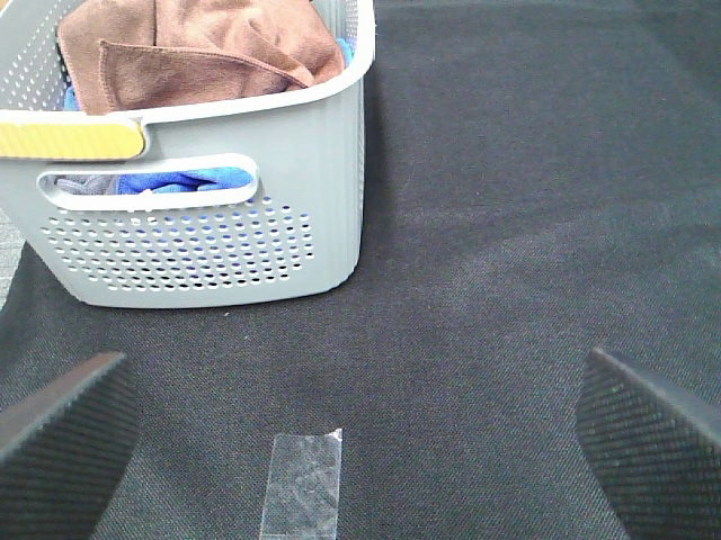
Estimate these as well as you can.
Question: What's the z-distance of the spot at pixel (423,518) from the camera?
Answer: 13.0 inches

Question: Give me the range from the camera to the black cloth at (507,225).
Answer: 18.7 inches

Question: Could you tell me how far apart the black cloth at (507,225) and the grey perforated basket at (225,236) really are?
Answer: 9.5 inches

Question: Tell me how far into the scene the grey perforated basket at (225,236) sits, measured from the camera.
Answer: 14.2 inches

